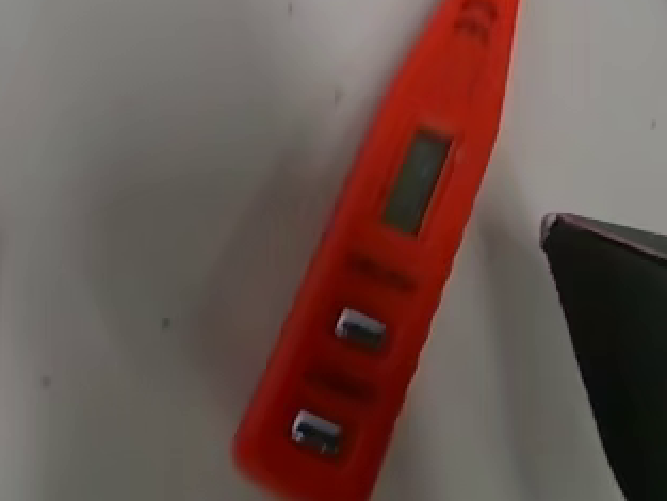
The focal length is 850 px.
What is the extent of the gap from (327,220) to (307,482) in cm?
3.4

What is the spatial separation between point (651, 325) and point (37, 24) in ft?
0.288

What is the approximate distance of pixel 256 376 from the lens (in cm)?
10.8

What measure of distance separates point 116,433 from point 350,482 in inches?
1.14

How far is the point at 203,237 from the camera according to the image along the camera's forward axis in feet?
0.363

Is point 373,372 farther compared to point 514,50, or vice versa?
point 514,50

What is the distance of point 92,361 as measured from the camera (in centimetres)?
10.5

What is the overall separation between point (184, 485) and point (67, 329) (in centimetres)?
2.4

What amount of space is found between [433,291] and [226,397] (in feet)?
0.095

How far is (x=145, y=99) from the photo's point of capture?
11.5 cm

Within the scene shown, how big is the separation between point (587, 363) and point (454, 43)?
46 millimetres

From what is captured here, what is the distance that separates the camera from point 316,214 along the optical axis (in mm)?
115

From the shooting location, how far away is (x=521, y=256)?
11.9cm

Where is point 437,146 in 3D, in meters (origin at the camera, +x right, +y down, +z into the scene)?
(0.013, -0.014, 0.112)

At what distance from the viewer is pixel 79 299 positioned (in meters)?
0.106

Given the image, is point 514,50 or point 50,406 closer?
point 50,406

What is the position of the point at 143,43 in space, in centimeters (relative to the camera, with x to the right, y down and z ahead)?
(-2.7, -3.0, 11.8)

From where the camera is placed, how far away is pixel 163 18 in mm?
119

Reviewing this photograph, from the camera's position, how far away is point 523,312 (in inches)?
4.60

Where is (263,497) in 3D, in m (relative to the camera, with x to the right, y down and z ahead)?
(-0.009, 0.030, 0.105)
